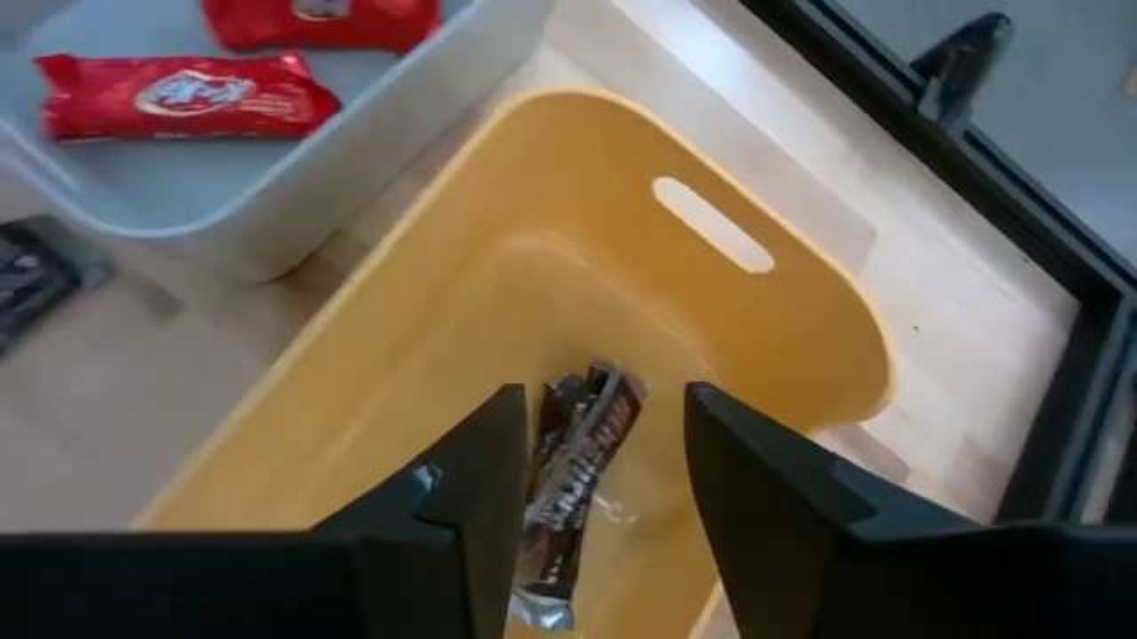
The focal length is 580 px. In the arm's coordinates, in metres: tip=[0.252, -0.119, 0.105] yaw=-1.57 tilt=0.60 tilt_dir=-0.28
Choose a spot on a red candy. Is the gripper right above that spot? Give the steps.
Red candy: at (135, 98)
Where the gripper would land: (545, 426)
Error right in the image ≈ -0.140 m
Error up in the image ≈ 0.106 m
Image right, in the arm's axes = (cos(yaw), sin(yaw)) = (cos(-1.57), sin(-1.57)) = (0.001, -1.000)
Image up, in the arm's axes = (-sin(yaw), cos(yaw)) = (1.000, 0.001)
Move = error right × image right + error up × image up = -0.140 × (0.001, -1.000) + 0.106 × (1.000, 0.001) = (0.106, 0.140) m
Goal = tip + move = (0.252, -0.119) + (0.106, 0.140) = (0.358, 0.021) m
Length of the move = √(0.106² + 0.140²) = 0.176 m
Lined up (within 0.02 m)? 0.176 ≥ 0.02, so no
